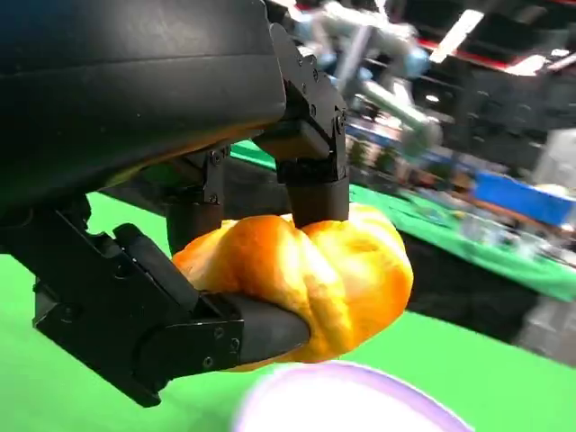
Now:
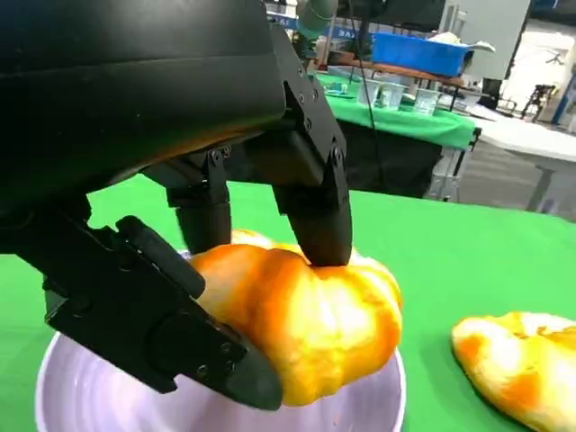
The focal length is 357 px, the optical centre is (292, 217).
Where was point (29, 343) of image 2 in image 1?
[193, 413]
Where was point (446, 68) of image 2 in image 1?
[555, 219]
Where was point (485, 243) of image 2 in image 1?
out of view
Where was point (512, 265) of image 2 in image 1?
out of view
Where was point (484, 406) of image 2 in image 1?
out of view
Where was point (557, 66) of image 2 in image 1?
out of view
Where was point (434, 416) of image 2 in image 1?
out of view
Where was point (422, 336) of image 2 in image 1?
out of view
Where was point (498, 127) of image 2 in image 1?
out of view
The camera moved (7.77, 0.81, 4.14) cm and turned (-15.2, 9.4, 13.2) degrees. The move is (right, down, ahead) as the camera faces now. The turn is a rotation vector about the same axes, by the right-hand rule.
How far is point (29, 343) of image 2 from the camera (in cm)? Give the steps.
Same point in image 1: (193, 413)
Lens distortion: small
With the camera's turn undone = (193, 413) rotated by (15.2, -9.4, -13.2) degrees = (177, 332)
Shift in x = 177 - 29 = 148 px
Pixels from centre = 177 - 292 = -115 px
Depth = (focal length · move right - pixels from centre · move ahead) / shift = (357 · 7.77 - (-115) · 4.14) / 148 = (2773.89 - (-476.1)) / 148 = 3249.99 / 148 = 22.0 cm
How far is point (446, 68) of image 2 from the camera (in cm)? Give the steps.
Same point in image 1: (555, 219)
Lens distortion: small
With the camera's turn undone = (555, 219) rotated by (15.2, -9.4, -13.2) degrees = (468, 75)
Shift in x = 468 - 446 = 22 px
Pixels from centre = 468 - 292 = 176 px
Depth = (focal length · move right - pixels from centre · move ahead) / shift = (357 · 7.77 - 176 · 4.14) / 22 = (2773.89 - 728.64) / 22 = 2045.25 / 22 = 93.0 cm
